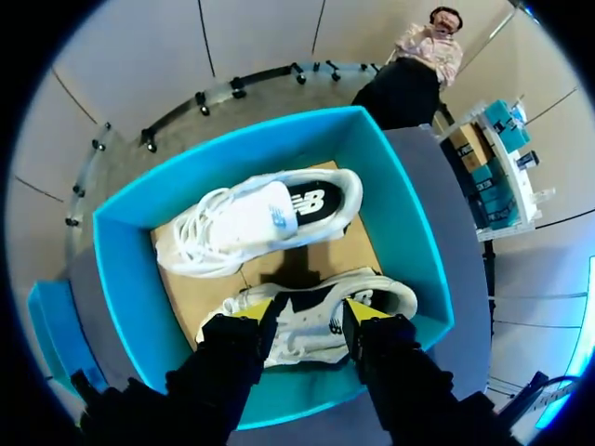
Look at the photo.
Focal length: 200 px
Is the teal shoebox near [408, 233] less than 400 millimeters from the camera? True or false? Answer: True.
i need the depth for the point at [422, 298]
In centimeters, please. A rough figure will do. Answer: 22 centimeters.
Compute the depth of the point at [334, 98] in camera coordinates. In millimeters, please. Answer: 1312 millimeters.
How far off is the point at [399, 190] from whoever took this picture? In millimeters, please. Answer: 205 millimeters.
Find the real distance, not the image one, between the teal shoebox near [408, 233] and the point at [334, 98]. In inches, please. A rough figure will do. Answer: 60 inches.
